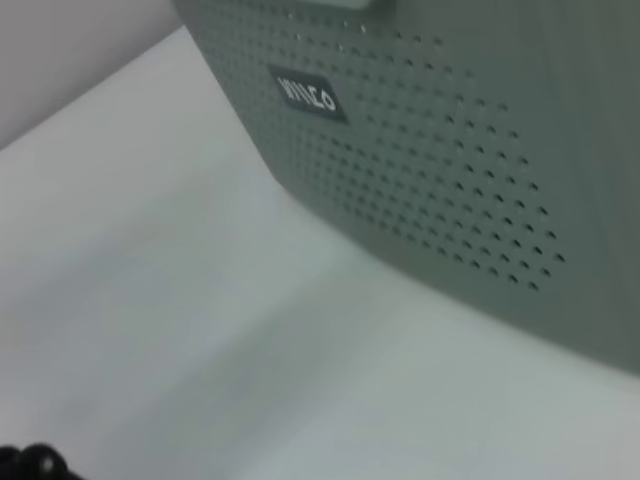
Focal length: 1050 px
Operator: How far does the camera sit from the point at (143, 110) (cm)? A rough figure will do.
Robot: 79 cm
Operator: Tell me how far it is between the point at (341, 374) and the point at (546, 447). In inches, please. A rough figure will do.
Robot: 4 in
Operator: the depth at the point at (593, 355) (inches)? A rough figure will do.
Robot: 16 in
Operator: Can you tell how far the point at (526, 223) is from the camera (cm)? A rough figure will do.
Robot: 37 cm
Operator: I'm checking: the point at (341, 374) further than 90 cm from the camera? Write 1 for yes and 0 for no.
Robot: 0
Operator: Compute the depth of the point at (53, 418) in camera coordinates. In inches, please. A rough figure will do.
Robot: 21 in
